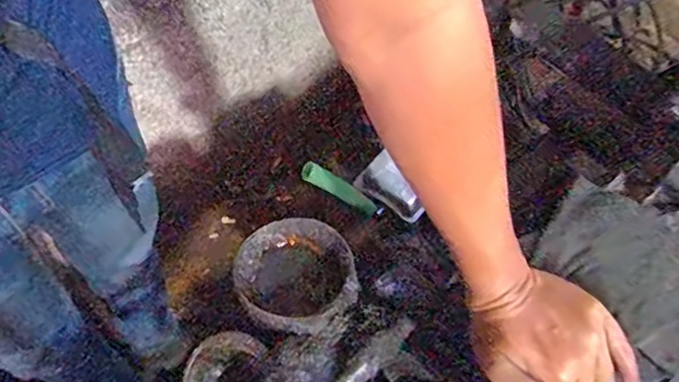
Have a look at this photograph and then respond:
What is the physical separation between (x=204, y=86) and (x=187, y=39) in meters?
0.13

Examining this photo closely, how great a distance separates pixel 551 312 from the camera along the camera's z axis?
0.41m

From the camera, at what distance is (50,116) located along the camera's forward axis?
450 millimetres

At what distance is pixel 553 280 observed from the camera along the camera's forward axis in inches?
16.77

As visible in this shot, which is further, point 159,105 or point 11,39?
point 159,105

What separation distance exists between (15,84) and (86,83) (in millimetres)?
50

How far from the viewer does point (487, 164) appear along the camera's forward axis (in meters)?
0.34

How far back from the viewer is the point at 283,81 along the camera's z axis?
50.86 inches

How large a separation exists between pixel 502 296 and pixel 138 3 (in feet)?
2.43

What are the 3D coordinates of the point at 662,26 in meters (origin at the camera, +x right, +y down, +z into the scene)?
(0.796, -0.406, 1.384)

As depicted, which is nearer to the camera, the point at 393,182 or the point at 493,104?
the point at 493,104

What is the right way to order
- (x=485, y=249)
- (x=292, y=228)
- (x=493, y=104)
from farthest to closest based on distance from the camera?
(x=292, y=228) > (x=485, y=249) > (x=493, y=104)

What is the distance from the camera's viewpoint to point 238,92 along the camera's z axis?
1227 mm

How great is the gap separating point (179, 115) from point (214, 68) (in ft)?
0.39

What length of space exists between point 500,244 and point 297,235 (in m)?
0.26

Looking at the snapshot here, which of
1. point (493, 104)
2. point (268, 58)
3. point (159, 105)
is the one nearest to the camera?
point (493, 104)

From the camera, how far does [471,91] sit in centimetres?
30.7

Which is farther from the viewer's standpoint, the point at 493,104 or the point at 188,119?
the point at 188,119

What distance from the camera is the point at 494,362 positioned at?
400 millimetres

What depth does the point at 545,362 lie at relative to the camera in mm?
387

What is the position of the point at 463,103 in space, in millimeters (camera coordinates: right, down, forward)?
(69, -48, 311)

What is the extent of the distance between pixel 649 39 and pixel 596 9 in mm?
162

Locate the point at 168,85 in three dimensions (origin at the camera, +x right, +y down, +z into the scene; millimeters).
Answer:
(-320, -198, 1055)
